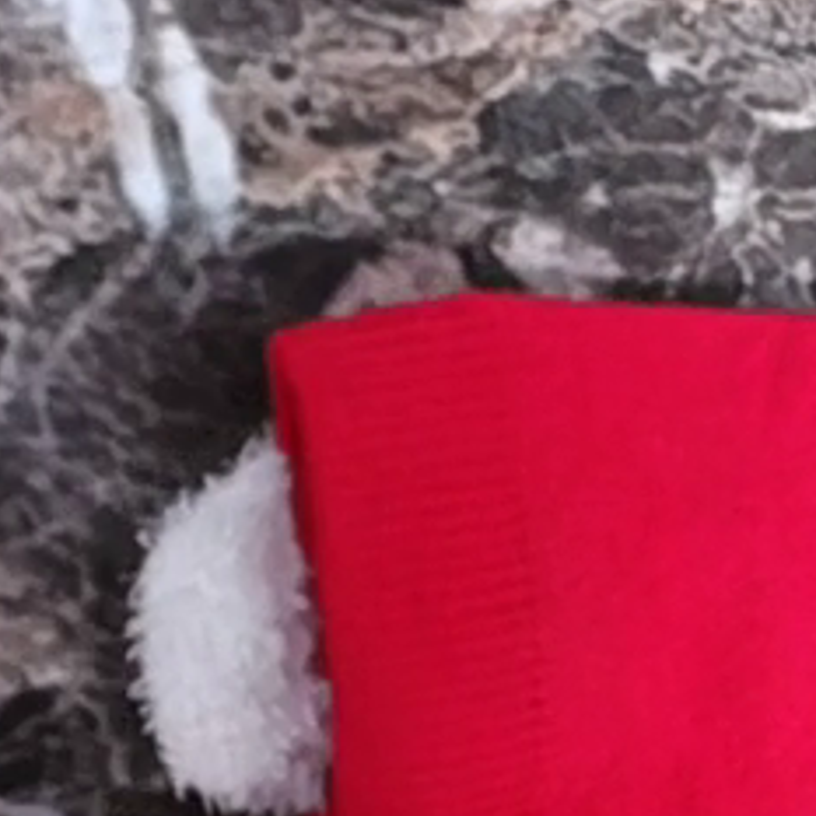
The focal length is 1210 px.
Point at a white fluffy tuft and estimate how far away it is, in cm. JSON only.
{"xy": [222, 600], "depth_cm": 9.2}
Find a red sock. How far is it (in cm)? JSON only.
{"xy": [803, 674], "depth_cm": 10.7}
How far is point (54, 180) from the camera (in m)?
0.09
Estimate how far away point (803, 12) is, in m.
0.11
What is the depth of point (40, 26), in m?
0.09
